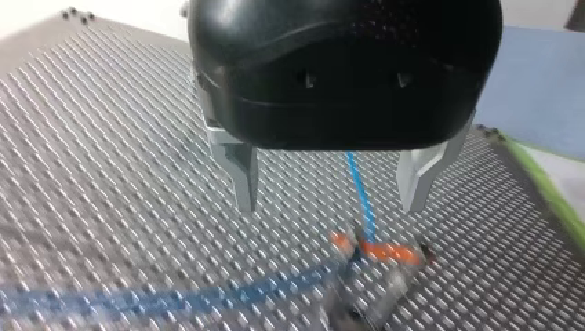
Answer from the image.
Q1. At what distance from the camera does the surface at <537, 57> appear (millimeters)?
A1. 917 mm.

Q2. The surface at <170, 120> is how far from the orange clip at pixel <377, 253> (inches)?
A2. 11.7 in.

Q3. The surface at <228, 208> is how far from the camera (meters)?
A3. 0.417 m.

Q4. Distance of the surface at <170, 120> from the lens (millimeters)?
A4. 522 mm.

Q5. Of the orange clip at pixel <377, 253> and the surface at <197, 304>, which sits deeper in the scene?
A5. The orange clip at pixel <377, 253>.

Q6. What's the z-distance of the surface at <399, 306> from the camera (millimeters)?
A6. 371 mm.

